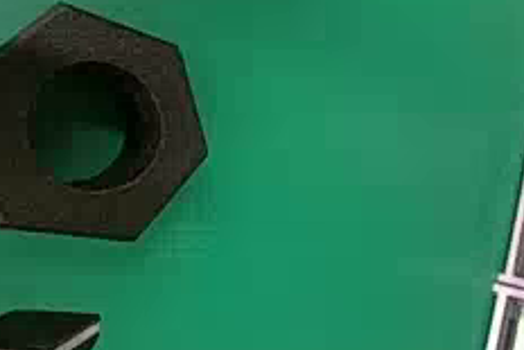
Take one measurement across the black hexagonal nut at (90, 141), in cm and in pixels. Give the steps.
True span ~ 8.5 cm
Edge pixels: (14, 39), (151, 222)
Apparent span = sqrt((151 - 14)**2 + (222 - 39)**2) = 229 px
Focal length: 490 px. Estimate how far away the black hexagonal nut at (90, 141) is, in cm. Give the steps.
Distance from the camera = focal length * true span / apparent span = 490 * 8.5 / 229 = 18.2 cm
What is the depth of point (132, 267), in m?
0.24
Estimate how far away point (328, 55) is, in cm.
32.9
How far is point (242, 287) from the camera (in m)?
0.28
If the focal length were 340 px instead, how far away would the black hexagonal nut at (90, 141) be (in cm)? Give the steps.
Distance from the camera = focal length * true span / apparent span = 340 * 8.5 / 229 = 12.6 cm
